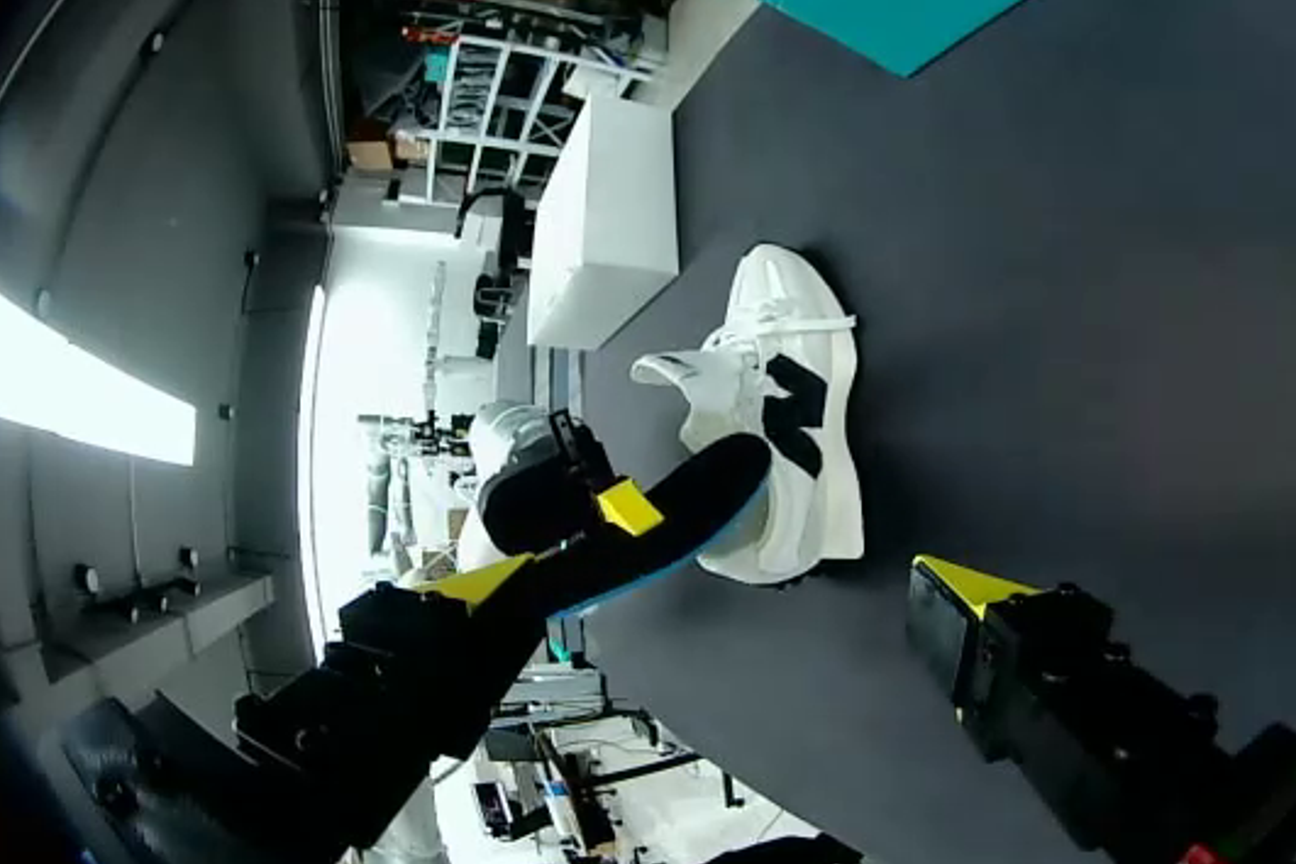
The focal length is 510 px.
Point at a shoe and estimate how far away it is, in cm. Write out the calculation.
Pixel: (774, 369)
Opposite edges: (727, 307), (820, 559)
Apparent size = √((820 - 727)² + (559 - 307)²) = 269 px
Physical size ≈ 21.9 cm
Distance = focal length · physical size / apparent size = 510 · 21.9 / 269 = 41.5 cm
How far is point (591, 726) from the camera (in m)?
2.234
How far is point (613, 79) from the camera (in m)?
3.181
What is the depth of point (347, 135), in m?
3.406
